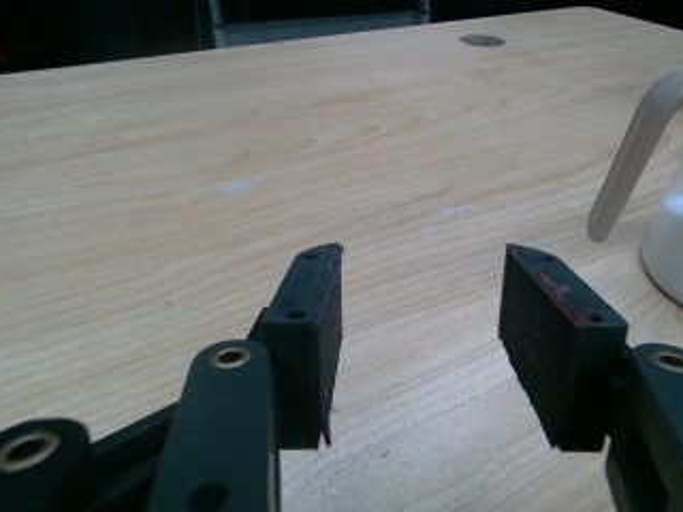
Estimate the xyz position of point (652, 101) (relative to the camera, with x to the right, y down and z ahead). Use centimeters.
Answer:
(10.9, -5.5, 15.4)

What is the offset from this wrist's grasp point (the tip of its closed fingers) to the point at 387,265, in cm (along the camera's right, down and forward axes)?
(0.3, -0.3, 10.2)

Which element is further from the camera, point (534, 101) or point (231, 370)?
point (534, 101)

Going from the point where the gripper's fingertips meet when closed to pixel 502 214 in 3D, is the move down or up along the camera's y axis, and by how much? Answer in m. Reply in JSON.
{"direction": "up", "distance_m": 0.030}

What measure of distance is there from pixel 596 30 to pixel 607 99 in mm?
230

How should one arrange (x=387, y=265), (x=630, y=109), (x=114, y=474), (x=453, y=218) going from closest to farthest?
(x=114, y=474), (x=387, y=265), (x=453, y=218), (x=630, y=109)

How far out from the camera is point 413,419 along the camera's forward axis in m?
0.15

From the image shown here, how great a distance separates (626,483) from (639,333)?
0.458 ft

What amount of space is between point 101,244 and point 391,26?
1.68m

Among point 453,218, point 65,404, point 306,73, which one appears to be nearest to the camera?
point 65,404

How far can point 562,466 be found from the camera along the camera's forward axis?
0.14 metres

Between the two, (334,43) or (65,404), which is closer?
(65,404)

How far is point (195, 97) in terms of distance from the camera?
37.8cm

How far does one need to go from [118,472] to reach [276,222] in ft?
0.60

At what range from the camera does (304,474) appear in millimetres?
142

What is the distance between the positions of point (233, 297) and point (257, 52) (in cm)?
34.7

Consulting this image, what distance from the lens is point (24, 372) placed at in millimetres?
177

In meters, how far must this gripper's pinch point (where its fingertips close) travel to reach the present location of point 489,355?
0.08

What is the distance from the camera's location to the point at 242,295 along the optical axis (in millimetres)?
204

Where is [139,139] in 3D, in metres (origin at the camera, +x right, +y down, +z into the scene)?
(-0.135, -0.078, 0.322)

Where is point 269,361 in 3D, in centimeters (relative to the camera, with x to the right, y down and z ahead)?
(-1.1, 1.6, 7.3)

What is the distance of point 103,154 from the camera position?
1.008ft

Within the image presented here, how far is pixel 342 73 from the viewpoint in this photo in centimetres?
41.5

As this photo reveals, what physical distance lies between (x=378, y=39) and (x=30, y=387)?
458 mm

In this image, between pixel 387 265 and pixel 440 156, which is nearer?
pixel 387 265

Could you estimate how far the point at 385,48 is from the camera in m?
0.47

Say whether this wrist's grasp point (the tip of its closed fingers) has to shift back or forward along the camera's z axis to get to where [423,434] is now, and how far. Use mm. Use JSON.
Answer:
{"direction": "forward", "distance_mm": 37}
